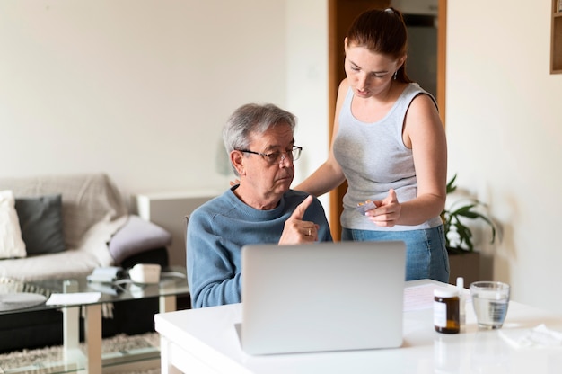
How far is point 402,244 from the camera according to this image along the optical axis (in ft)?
4.89

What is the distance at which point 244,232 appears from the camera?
209cm

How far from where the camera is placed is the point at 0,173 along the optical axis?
4812 mm

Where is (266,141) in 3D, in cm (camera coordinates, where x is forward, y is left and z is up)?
(212, 4, 12)

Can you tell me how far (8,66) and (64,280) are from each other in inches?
64.3

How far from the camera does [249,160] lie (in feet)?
7.01

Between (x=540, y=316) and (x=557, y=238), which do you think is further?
(x=557, y=238)

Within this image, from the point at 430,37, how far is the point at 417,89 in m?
3.73

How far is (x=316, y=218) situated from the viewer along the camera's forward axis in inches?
88.5

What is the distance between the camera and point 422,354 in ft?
4.96

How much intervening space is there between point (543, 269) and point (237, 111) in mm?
2175

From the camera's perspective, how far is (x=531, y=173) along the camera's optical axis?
12.3ft

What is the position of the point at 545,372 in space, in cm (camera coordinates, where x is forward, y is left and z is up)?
(141, -48, -33)

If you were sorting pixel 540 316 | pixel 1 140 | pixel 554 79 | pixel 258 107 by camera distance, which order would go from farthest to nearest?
1. pixel 1 140
2. pixel 554 79
3. pixel 258 107
4. pixel 540 316

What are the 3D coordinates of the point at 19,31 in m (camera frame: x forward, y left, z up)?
(4.82, 1.61, 0.96)

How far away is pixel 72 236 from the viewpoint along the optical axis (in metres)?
4.76

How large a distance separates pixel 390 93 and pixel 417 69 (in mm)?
3558

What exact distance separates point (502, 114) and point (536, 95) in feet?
0.75

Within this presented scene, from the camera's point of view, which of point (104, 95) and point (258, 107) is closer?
point (258, 107)

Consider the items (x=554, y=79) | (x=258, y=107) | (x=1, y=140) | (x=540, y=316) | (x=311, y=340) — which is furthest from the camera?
(x=1, y=140)

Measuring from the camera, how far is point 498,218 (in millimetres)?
3951

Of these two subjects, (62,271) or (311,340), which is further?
(62,271)

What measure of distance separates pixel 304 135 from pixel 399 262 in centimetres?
401
